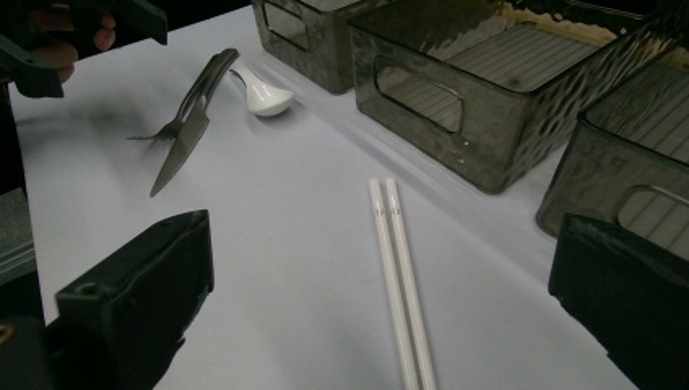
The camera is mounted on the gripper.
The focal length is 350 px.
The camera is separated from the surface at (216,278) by 212 millimetres.
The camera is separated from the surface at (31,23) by 256 millimetres.
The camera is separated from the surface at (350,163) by 269 millimetres.
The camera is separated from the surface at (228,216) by 246 millimetres.
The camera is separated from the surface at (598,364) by 157 millimetres.
